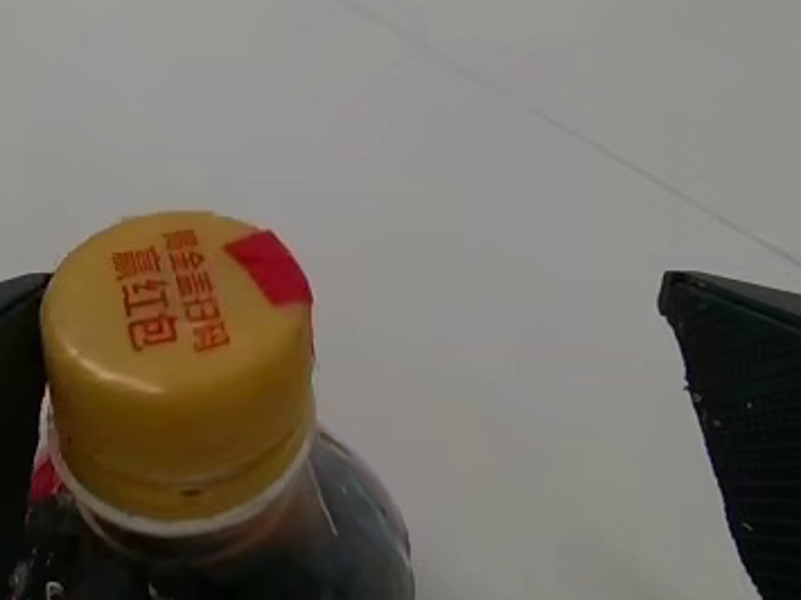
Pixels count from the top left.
Q1. Please state whether the bottle is down or up from the red strip in the image frame.
[1] up
[2] down
A1. [2] down

Q2. Would the gripper, opening to 0.4 inches, be too small for the yellow-orange cap at (x=177, y=316)?
[1] Yes
[2] No
A2. [1] Yes

Q3. Down or up: in the picture, where is the yellow-orange cap at (x=177, y=316) compared with the bottle?
[1] up
[2] down
A3. [1] up

Q4. which way would the yellow-orange cap at (x=177, y=316) have to go, left or right, to be in the middle of the frame horizontally?
[1] left
[2] right
A4. [2] right

Q5. Camera stays still; the red strip moves. Right or left to be horizontally centred?
[1] right
[2] left
A5. [1] right

